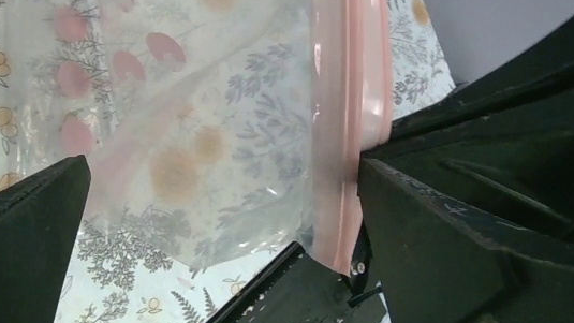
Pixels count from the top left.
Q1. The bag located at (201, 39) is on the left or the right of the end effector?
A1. left

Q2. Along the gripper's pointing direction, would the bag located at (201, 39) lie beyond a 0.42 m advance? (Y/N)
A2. N

